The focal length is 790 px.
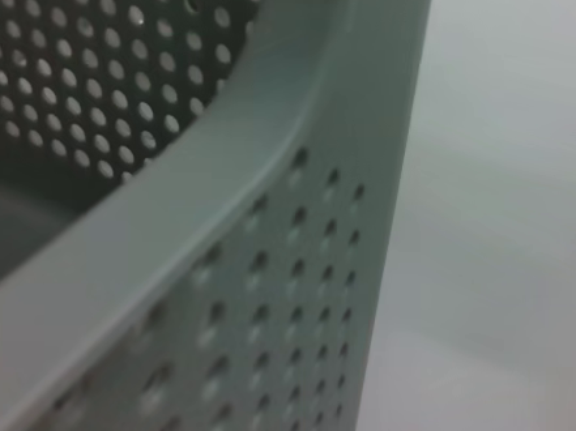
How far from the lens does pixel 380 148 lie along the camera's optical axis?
5.31 inches

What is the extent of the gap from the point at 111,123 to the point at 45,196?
58 mm

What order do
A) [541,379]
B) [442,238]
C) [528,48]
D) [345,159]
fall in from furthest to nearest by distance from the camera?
[528,48]
[442,238]
[541,379]
[345,159]

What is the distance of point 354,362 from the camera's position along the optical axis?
173mm

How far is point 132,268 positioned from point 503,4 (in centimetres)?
40.9

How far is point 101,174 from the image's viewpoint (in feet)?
0.894

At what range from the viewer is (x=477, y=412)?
0.799 ft

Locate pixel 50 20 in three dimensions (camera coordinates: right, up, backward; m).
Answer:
(-0.071, 0.059, -0.242)

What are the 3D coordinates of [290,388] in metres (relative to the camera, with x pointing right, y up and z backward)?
(0.001, -0.029, -0.137)

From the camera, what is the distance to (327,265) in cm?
13.1

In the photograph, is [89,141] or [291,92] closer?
[291,92]

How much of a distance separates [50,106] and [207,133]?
20.0 cm

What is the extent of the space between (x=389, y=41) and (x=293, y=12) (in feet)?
0.132

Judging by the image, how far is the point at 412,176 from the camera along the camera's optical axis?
325 millimetres

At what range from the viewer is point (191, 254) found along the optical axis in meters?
0.069

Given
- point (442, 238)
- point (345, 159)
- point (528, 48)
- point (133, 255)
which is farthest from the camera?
point (528, 48)

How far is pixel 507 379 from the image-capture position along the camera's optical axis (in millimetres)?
252

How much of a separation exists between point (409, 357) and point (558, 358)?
0.049 meters

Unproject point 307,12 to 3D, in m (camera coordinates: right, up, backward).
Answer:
(0.002, 0.021, -0.081)

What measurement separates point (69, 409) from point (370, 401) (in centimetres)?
17.9

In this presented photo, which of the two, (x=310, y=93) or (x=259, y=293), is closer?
(x=310, y=93)

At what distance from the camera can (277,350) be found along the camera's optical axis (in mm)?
124

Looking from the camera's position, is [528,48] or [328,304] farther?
[528,48]
